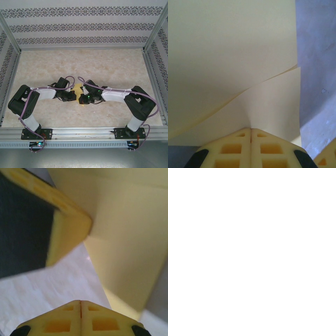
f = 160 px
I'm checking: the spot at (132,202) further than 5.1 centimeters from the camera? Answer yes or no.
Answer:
yes
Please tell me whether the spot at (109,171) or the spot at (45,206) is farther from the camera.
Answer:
the spot at (109,171)
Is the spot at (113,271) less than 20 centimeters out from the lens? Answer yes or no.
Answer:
yes
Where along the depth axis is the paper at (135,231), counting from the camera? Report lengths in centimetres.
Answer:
9.4 centimeters
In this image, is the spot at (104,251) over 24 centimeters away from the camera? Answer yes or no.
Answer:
no
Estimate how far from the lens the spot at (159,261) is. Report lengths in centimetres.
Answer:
9.0 centimeters
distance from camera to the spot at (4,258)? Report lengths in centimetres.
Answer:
7.8 centimeters
